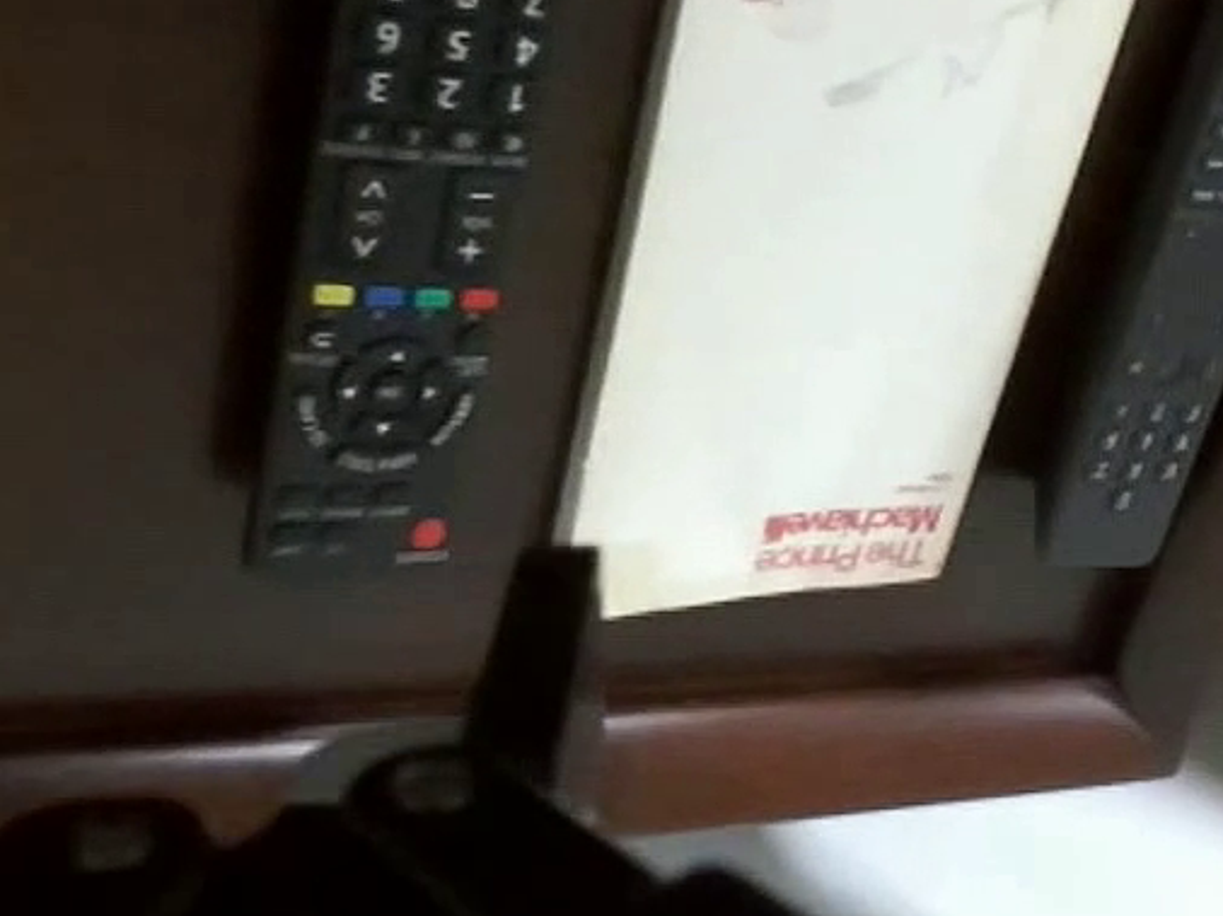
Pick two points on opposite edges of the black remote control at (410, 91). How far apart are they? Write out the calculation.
Physical size ≈ 4.3 cm
Edge pixels: (323, 74), (532, 115)
Size in the image = √((532 − 323)² + (115 − 74)²) = 213 px
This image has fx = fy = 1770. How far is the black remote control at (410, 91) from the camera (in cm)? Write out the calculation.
Distance from the camera = focal length × physical size / size in the image = 1770 × 4.3 / 213 = 35.7 cm
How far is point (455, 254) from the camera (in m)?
0.377
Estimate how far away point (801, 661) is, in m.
0.521
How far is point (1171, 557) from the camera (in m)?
0.548
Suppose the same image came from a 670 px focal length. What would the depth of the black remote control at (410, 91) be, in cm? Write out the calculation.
Distance from the camera = focal length × physical size / size in the image = 670 × 4.3 / 213 = 13.5 cm
